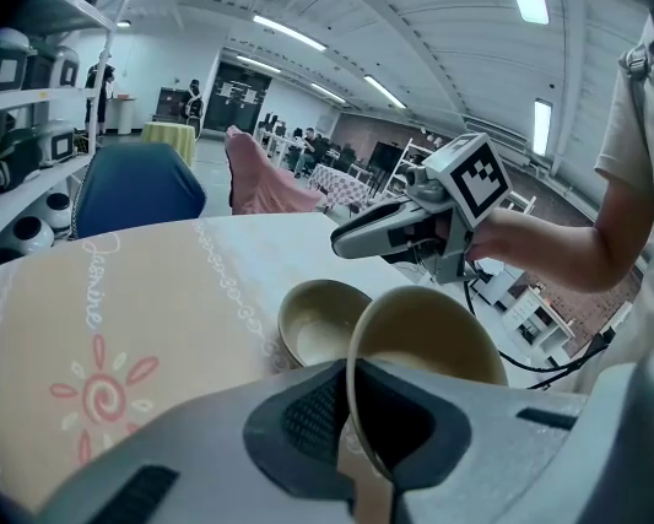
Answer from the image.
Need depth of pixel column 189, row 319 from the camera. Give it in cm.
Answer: 17 cm
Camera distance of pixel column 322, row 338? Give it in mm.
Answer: 199 mm
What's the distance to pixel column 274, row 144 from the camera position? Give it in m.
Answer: 4.82 m
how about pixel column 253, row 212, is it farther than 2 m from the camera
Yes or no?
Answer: No
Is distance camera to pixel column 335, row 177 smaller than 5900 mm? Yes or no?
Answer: Yes
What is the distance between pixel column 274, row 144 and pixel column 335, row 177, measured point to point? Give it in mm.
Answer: 3682 mm
